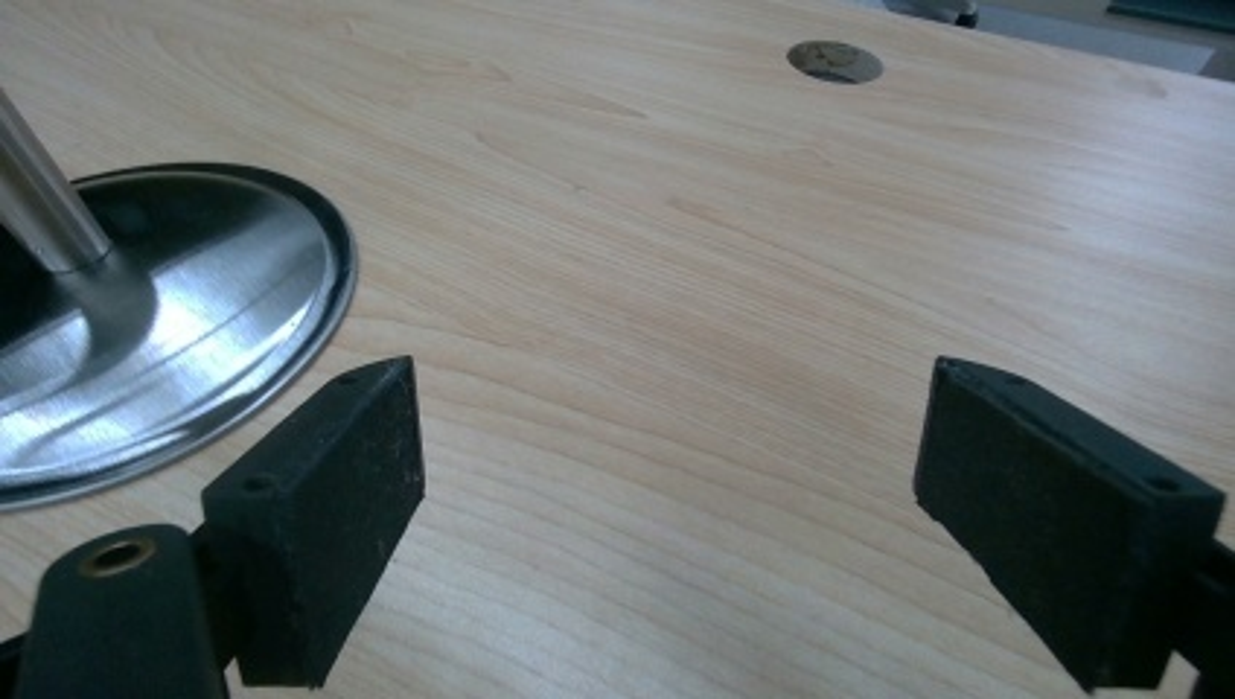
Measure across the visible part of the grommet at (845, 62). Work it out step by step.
True size ~ 5.0 cm
Endpoints: (790, 62), (881, 62)
Apparent size = 881 - 790 = 91 px
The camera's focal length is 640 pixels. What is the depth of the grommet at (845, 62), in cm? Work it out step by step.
Depth = focal length * true size / apparent size = 640 * 5.0 / 91 = 35.2 cm
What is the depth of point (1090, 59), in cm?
34.5
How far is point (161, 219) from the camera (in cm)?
20.9
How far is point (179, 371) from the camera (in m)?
0.176
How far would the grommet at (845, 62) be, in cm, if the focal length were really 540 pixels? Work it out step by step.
Depth = focal length * true size / apparent size = 540 * 5.0 / 91 = 29.7 cm
